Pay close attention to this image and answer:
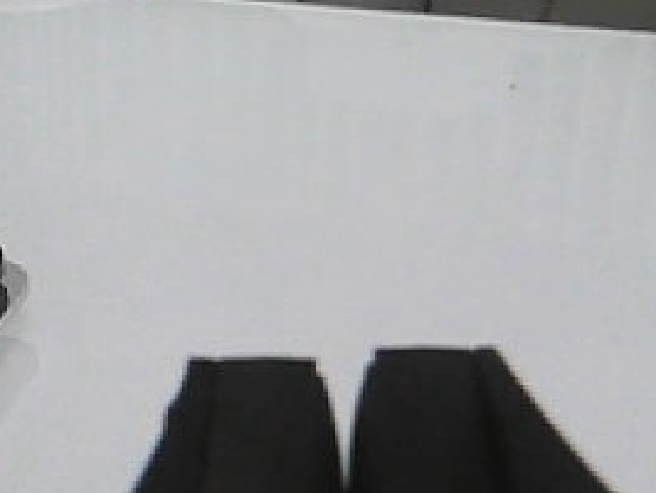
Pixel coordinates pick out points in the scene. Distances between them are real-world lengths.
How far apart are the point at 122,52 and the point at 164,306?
0.308 m

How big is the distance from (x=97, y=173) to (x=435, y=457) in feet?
1.717

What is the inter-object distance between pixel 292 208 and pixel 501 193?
0.108m

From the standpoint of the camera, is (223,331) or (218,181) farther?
(218,181)

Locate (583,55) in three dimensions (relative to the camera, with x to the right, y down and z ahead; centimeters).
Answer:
(17.0, -12.7, 79.9)

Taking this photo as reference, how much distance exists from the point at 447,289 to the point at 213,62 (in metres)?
0.295

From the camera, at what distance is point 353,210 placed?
0.588 m

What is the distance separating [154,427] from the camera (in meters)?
0.432

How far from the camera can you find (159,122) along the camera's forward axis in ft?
2.209

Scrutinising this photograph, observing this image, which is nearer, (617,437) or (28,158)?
(617,437)

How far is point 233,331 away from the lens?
0.489 m

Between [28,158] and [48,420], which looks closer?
[48,420]

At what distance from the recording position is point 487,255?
21.97 inches

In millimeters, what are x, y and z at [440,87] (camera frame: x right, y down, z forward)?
(69, -97, 739)

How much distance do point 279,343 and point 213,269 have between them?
0.063m

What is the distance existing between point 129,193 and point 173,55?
0.202 metres

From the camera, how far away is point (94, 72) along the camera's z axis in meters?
0.733

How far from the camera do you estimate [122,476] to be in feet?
1.340

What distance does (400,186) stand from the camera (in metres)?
0.616

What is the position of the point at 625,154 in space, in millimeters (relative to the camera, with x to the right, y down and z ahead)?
(162, -51, 662)

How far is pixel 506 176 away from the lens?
63.3 centimetres

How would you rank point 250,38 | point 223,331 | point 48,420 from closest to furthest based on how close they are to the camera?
point 48,420 → point 223,331 → point 250,38

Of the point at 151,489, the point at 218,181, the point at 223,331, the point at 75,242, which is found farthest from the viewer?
the point at 218,181
